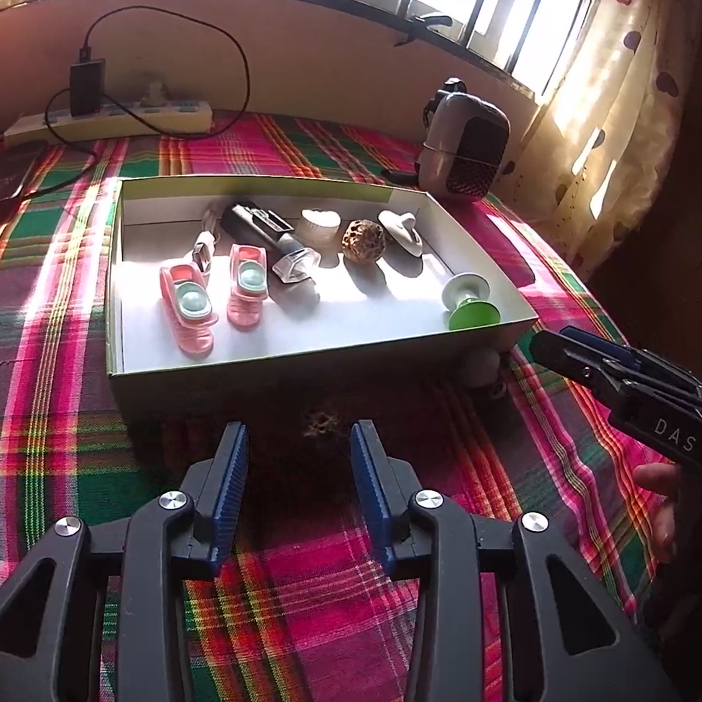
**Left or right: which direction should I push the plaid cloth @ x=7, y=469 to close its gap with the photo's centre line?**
Right

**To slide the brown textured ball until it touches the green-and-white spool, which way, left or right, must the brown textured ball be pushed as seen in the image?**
Right

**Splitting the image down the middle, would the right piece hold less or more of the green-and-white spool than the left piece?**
More

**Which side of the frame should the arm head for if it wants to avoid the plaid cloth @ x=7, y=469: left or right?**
Right

